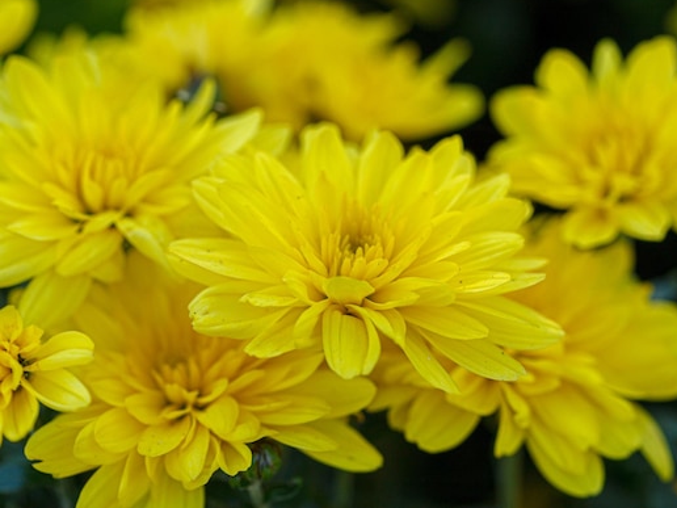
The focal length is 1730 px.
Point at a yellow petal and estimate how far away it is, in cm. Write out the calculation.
Pixel: (478, 357)
Opposite edges: (423, 335), (524, 373)
Size in pixels = sqrt((524 - 423)**2 + (373 - 335)**2) = 108 px
True size ~ 1.6 cm
Distance = focal length * true size / size in pixels = 1730 * 1.6 / 108 = 25.6 cm
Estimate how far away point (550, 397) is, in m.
0.278
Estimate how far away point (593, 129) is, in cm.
31.0
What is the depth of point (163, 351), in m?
0.275
